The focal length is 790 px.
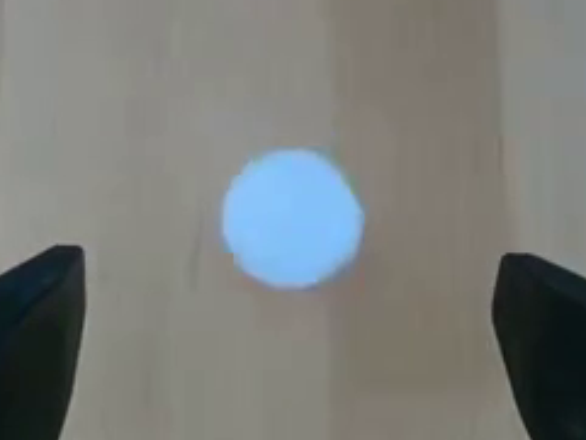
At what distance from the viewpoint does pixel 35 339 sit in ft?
0.28

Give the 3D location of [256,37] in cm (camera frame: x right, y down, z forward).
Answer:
(-1.1, -5.2, 21.9)

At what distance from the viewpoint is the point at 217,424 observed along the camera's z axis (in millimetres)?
207

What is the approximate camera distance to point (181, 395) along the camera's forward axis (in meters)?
0.21

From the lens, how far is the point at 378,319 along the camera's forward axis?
21.1cm

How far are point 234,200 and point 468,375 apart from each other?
0.300 ft

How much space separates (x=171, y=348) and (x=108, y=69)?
0.08 m

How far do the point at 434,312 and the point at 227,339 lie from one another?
54 mm

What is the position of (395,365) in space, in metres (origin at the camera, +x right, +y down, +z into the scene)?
(0.025, 0.037, 0.209)

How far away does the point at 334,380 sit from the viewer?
20.9cm

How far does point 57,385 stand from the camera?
9.2 cm

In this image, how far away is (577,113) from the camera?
21.9cm

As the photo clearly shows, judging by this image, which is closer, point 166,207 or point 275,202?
point 275,202

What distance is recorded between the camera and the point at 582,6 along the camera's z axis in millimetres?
223

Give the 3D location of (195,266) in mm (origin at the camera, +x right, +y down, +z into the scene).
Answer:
(-27, 12, 211)

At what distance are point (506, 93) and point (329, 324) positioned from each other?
79mm

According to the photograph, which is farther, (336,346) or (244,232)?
(336,346)

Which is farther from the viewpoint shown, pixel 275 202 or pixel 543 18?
pixel 543 18

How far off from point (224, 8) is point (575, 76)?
9.9 centimetres

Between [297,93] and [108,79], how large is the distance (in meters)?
0.05

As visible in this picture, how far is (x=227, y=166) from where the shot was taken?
0.21m
